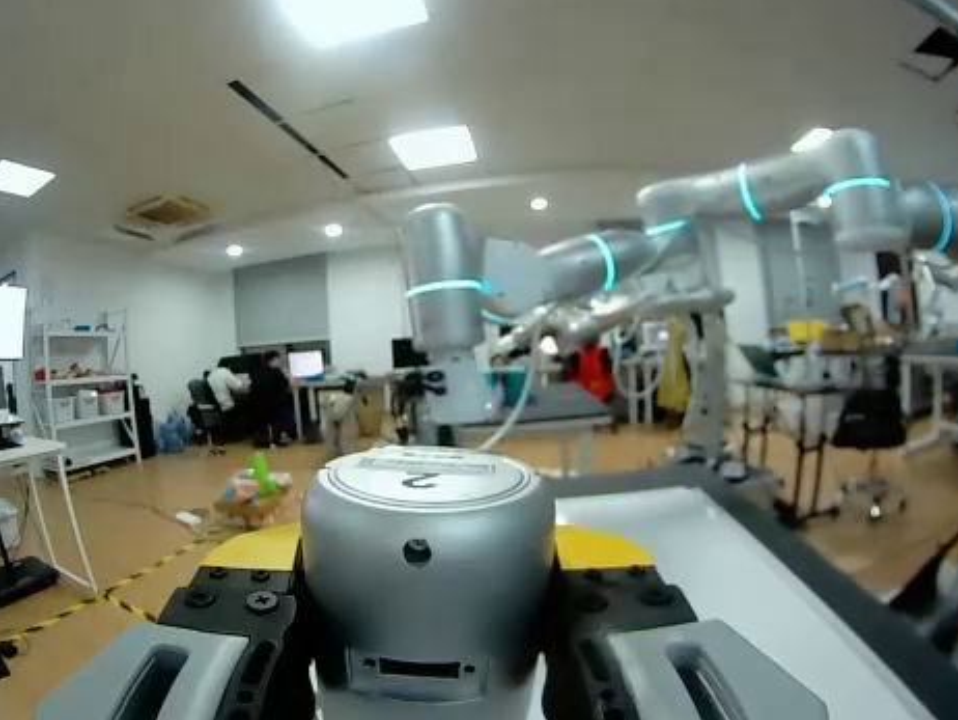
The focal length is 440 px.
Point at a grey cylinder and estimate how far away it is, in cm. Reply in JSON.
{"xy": [440, 250], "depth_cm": 54.7}
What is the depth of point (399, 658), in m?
0.065
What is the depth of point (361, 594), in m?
0.067
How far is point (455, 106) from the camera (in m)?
2.682
